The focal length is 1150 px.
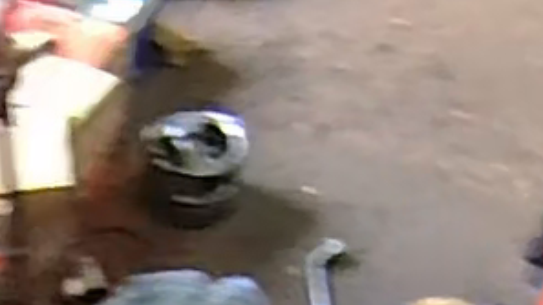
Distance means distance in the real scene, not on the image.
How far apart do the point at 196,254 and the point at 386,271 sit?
0.178 meters

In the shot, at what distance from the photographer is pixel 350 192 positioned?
116.2 centimetres

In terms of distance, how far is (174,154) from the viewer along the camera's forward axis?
3.654ft

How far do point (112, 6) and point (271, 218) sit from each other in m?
0.297

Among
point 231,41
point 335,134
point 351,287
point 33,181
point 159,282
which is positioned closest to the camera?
point 159,282

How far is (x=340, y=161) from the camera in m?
1.193

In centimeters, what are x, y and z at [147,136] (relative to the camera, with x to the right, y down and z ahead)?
(-12.1, -1.6, 111.3)

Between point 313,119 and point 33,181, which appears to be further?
point 313,119

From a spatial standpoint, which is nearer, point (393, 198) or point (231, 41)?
point (393, 198)

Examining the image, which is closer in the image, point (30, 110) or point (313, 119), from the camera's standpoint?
point (30, 110)

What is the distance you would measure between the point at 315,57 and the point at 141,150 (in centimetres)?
34.6

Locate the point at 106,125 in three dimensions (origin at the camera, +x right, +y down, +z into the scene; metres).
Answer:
(-0.161, -0.027, 1.117)

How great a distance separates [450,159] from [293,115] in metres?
0.183

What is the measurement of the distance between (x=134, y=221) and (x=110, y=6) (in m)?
0.257

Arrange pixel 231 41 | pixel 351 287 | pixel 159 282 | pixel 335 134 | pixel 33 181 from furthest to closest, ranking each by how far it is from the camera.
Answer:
pixel 231 41, pixel 335 134, pixel 351 287, pixel 33 181, pixel 159 282

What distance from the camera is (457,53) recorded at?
53.99 inches

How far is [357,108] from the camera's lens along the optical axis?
1248 millimetres

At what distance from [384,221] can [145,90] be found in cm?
31.3

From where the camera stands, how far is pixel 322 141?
47.87 inches

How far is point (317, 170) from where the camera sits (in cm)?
118.9

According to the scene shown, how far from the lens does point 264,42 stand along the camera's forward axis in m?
1.367

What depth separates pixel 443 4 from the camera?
144.3 centimetres

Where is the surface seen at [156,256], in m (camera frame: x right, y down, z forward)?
(-0.108, 0.098, 1.076)
